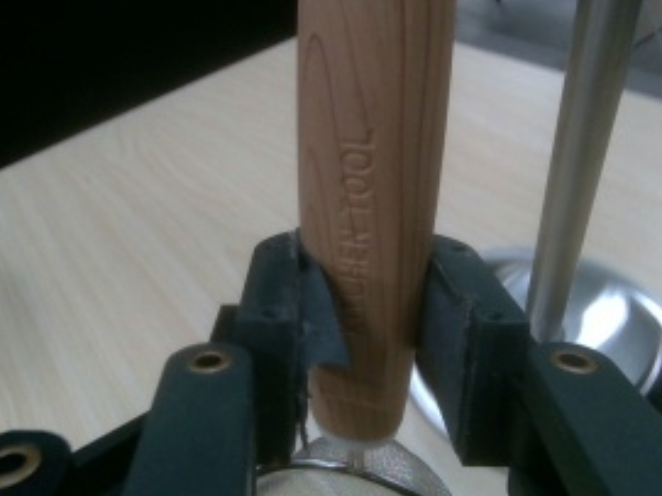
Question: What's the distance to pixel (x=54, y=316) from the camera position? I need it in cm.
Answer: 34.9

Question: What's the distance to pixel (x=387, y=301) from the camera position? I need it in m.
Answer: 0.089

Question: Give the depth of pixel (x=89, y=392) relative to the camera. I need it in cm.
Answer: 30.2

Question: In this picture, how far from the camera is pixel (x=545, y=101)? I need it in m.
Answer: 0.448

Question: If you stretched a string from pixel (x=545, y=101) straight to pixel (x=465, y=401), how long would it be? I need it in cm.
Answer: 42.8

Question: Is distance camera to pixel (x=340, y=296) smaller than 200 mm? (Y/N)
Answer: Y

